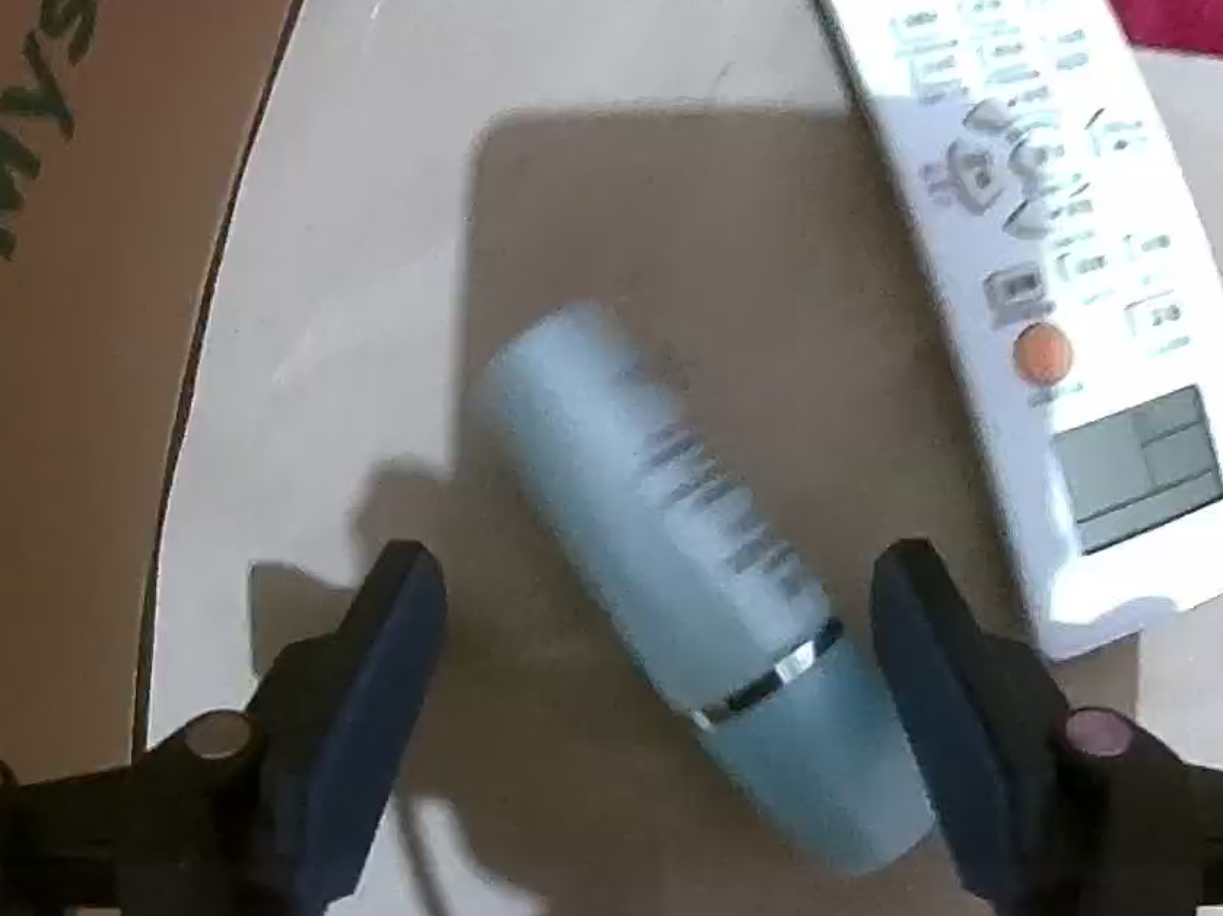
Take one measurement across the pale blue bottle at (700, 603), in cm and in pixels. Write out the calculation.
Real size ≈ 2.5 cm
Edge pixels: (631, 660), (781, 539)
Size in the image = √((781 − 631)² + (660 − 539)²) = 193 px
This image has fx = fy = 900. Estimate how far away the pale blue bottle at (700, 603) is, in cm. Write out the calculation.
Depth = focal length × real size ÷ size in the image = 900 × 2.5 ÷ 193 = 11.7 cm
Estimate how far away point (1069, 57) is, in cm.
12.9
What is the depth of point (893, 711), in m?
0.11
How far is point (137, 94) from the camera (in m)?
0.12
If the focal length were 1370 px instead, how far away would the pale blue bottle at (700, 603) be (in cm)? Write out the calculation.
Depth = focal length × real size ÷ size in the image = 1370 × 2.5 ÷ 193 = 17.7 cm
